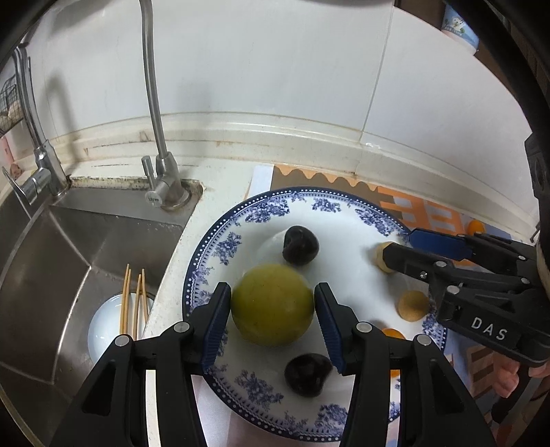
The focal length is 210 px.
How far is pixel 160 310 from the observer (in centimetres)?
13.5

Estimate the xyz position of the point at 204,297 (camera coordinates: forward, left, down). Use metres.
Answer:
(0.133, 0.046, 0.043)

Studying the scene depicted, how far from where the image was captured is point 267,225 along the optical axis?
0.608 ft

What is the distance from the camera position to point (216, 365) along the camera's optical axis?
10.5cm

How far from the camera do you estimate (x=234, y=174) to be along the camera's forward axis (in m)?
0.245

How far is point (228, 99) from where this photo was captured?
0.727 ft

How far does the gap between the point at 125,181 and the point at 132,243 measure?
9.6 centimetres

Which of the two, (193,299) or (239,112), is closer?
(193,299)

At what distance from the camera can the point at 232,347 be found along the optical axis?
11.6 cm

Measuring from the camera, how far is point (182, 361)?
59mm

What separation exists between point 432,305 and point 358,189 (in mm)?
157

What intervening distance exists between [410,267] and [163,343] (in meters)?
0.143

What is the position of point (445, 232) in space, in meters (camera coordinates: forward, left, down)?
(0.216, -0.233, -0.001)

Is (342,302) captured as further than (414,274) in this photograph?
Yes

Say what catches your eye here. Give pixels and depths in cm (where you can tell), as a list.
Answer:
- large yellow-green fruit [272,304]: 10.0 cm
- sink [86,247]

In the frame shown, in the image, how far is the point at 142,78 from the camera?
188 mm

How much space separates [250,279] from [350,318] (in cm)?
5.5

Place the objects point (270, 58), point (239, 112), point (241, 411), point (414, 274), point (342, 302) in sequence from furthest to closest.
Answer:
point (239, 112) → point (270, 58) → point (342, 302) → point (414, 274) → point (241, 411)
